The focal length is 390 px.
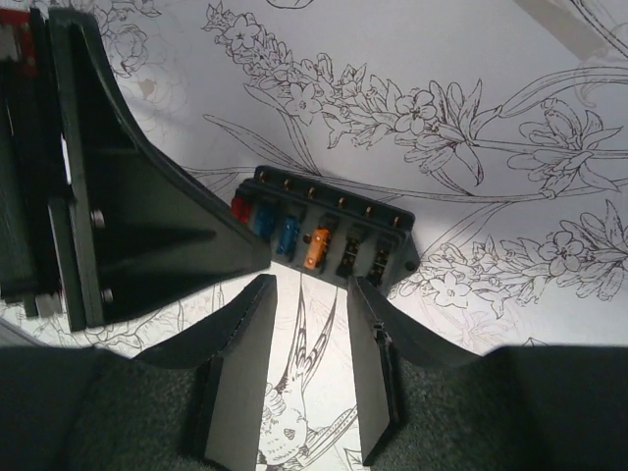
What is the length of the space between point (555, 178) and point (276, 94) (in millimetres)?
152

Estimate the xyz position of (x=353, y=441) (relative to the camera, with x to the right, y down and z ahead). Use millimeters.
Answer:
(23, 130, 245)

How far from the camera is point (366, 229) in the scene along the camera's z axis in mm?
191

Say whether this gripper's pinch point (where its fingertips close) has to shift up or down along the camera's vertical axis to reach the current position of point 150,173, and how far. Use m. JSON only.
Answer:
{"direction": "up", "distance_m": 0.041}

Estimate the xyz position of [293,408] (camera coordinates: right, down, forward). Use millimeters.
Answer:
(-15, 113, 255)

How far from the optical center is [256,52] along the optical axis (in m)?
0.218

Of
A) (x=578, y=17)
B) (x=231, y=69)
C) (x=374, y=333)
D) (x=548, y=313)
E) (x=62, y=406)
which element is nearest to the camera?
(x=62, y=406)

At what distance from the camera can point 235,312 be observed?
10.1 centimetres

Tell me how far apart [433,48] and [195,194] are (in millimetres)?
136

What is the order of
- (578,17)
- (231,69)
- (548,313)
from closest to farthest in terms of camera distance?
(578,17) → (548,313) → (231,69)

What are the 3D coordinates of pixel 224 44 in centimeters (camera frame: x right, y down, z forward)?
(-5.4, -11.2, 22.3)

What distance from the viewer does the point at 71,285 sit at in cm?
12.8

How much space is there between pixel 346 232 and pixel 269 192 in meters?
0.045

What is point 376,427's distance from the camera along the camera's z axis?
0.268 ft

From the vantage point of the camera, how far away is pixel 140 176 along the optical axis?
13.7 cm

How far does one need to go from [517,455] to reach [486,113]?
0.611 ft

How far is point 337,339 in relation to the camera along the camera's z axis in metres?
0.235

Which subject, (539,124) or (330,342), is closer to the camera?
(539,124)

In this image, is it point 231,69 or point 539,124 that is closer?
point 539,124

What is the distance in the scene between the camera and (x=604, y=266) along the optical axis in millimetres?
184

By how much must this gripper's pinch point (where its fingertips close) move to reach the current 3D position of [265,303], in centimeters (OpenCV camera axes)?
(-1.0, 0.2, -3.3)

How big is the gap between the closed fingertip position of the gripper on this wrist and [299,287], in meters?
0.089

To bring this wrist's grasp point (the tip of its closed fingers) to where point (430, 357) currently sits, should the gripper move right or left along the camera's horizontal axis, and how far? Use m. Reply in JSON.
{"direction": "right", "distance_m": 0.027}

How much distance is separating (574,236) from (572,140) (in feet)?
0.151

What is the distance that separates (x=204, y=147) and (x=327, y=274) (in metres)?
0.112

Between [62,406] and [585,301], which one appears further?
[585,301]

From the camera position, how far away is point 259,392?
0.111 m
